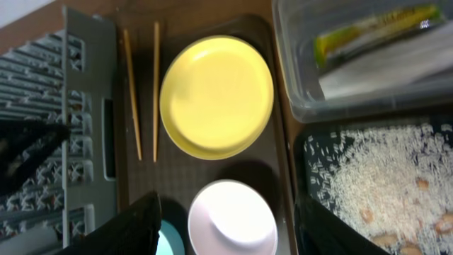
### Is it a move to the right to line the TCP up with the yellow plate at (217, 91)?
No.

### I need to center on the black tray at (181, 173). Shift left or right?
Left.

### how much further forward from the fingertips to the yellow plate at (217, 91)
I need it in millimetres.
281 millimetres.

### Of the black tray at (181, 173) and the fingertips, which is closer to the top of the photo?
The black tray at (181, 173).

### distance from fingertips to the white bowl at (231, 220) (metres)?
0.256 metres.

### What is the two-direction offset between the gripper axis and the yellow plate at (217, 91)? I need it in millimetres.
13 millimetres to the left and 29 millimetres down.

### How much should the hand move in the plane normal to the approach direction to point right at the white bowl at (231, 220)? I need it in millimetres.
9 millimetres to the right and 189 millimetres down.

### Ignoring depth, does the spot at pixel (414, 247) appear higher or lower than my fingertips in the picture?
Lower.

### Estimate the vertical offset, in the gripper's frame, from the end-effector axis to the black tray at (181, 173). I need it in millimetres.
154 millimetres down.

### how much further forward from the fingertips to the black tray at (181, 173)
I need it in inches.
9.4 inches.

